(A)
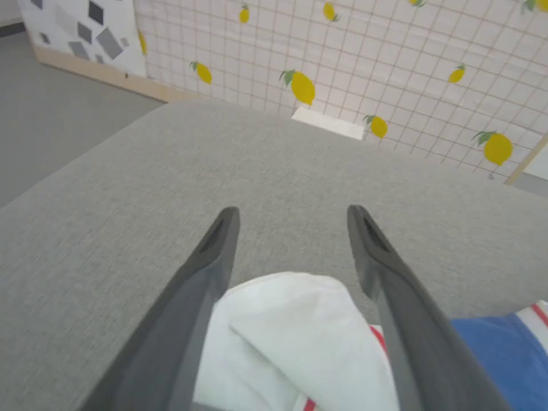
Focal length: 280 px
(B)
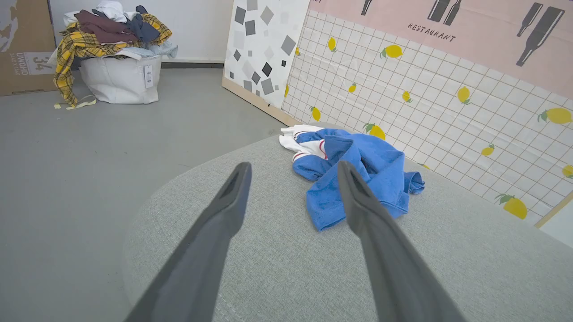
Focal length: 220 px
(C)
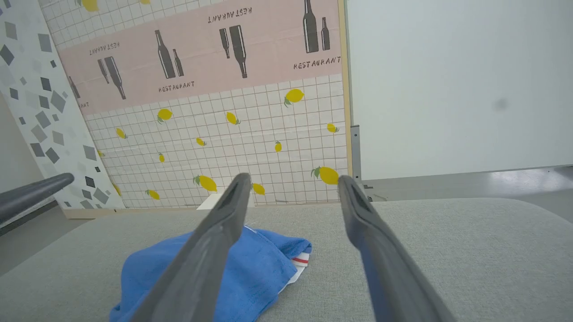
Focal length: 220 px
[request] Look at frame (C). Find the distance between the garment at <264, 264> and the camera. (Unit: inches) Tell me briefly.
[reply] It's 10.5 inches away.
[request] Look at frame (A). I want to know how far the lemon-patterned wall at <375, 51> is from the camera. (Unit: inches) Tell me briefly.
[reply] About 27.4 inches from the camera.
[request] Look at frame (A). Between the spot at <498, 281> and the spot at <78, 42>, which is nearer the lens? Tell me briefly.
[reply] Looks like the spot at <498, 281>.
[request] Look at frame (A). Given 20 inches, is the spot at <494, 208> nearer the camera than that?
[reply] yes
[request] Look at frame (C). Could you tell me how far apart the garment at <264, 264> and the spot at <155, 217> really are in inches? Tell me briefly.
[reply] Looks like 15.2 inches.
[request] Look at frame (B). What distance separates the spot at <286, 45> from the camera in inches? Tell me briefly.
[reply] About 45.9 inches.
